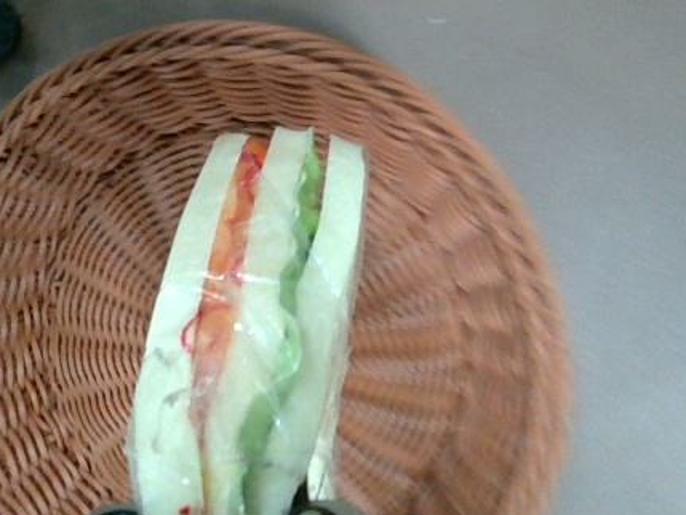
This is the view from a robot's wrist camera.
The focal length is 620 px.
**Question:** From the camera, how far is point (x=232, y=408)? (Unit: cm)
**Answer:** 13

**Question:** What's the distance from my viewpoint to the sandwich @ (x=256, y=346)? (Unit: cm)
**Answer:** 14

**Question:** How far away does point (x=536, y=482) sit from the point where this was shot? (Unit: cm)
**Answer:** 25

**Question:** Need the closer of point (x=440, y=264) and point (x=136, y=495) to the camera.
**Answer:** point (x=136, y=495)

